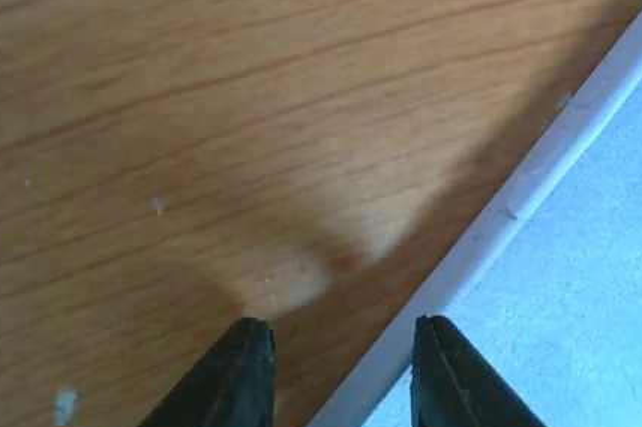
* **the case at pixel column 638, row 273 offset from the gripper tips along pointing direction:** 2.5cm
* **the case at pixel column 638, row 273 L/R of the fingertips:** right
